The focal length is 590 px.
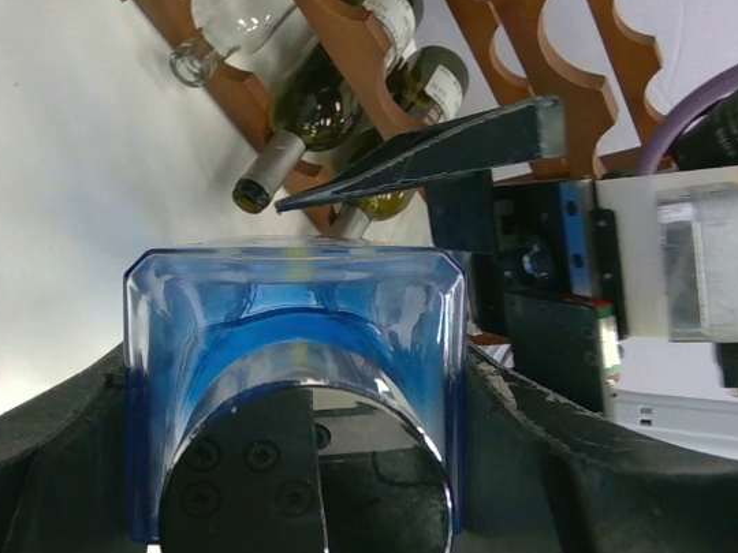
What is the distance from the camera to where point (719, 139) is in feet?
0.792

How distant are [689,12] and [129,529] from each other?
768mm

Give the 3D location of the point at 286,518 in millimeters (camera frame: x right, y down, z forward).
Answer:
(-11, 32, 79)

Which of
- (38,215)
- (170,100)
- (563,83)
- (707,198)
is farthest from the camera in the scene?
(170,100)

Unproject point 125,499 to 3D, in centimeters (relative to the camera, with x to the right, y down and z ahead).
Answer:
(-4.3, 4.0, 10.1)

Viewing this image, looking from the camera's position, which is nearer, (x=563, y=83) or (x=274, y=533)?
(x=274, y=533)

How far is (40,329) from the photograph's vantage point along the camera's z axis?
326mm

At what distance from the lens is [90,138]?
0.366 meters

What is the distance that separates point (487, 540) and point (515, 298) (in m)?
0.168

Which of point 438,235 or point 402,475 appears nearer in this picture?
point 402,475

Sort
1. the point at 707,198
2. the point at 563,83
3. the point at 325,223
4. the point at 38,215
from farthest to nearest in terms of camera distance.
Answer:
1. the point at 325,223
2. the point at 563,83
3. the point at 38,215
4. the point at 707,198

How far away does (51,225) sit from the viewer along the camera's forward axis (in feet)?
1.110

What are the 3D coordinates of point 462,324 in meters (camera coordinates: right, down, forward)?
(0.017, 0.009, 0.111)

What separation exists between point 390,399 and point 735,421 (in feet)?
1.647

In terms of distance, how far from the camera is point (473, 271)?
0.295m

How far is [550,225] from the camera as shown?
244 mm

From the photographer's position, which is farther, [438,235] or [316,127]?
[316,127]

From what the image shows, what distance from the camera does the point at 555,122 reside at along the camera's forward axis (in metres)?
0.212

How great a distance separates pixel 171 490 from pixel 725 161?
243 millimetres

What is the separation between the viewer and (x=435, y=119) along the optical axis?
0.563 meters

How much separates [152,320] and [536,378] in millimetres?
197

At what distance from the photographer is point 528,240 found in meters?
0.258

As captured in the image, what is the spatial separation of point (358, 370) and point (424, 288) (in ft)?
0.073
